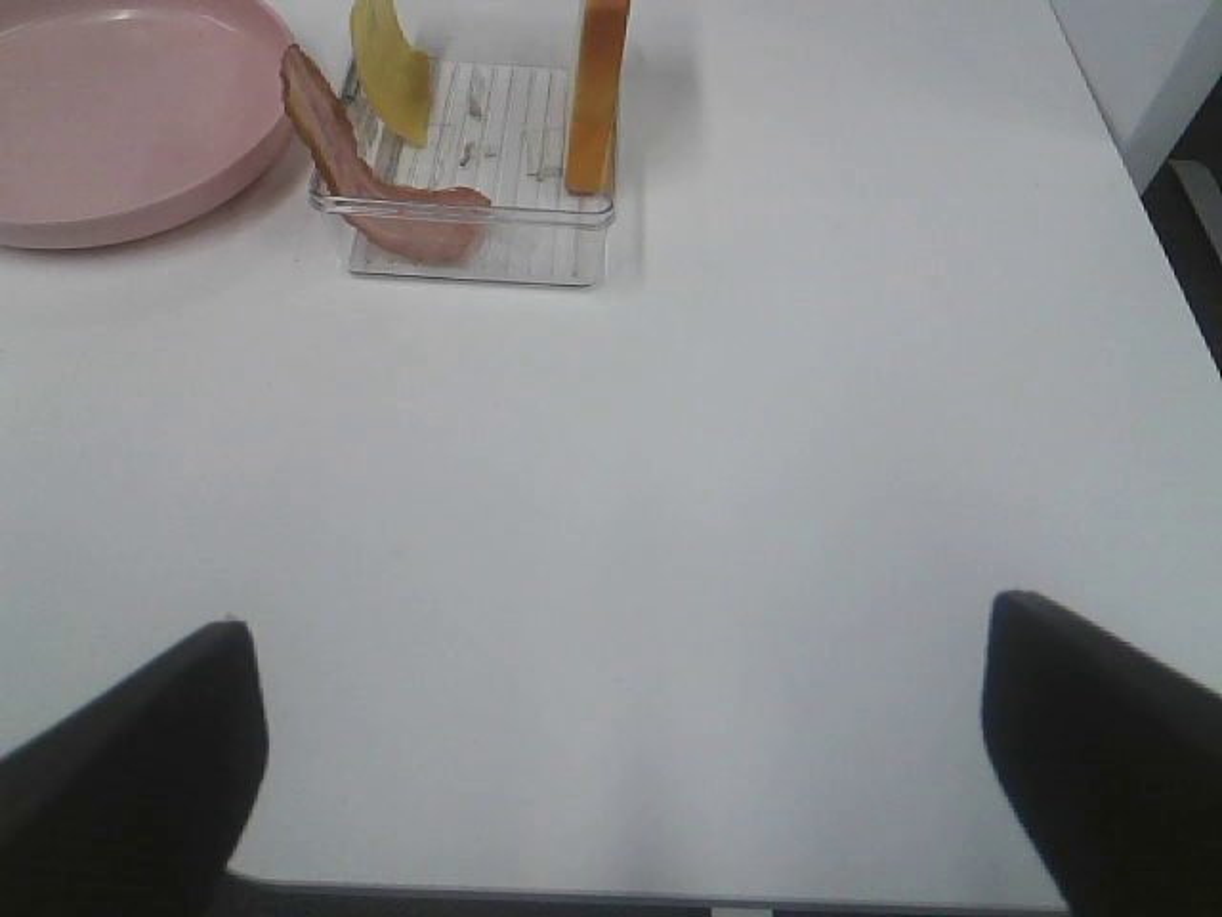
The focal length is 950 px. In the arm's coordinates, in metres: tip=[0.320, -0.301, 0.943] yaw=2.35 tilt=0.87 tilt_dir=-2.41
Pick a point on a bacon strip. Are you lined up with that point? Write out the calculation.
Bacon strip: pixel (316, 113)
Where the gripper would land if it went straight down: (560, 844)
Offset right in the picture ~ -0.110 m
Offset up in the picture ~ 0.284 m
Picture right, in the arm's axes = (cos(yaw), sin(yaw)) = (cos(2.35), sin(2.35)) = (-0.703, 0.711)
Picture up, in the arm's axes = (-sin(yaw), cos(yaw)) = (-0.711, -0.703)
Move = offset right * picture right + offset up * picture up = -0.110 * (-0.703, 0.711) + 0.284 * (-0.711, -0.703) = (-0.125, -0.278) m
Goal = tip + move = (0.320, -0.301) + (-0.125, -0.278) = (0.195, -0.579) m
Length of the move = sqrt((-0.125)**2 + (-0.278)**2) = 0.305 m
Lined up (within 0.02 m)? 0.305 >= 0.02, so no
